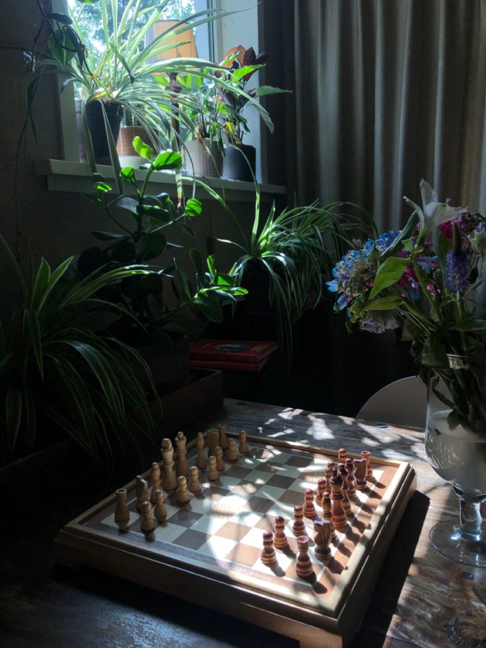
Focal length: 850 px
1. Work out how long the wooden chess board is. Measure in centimetres. Digits only.
50
2. So how far is the wooden chess board at (236, 533) from the red book at (231, 351)? Measure in centimetres. Digits only.
80
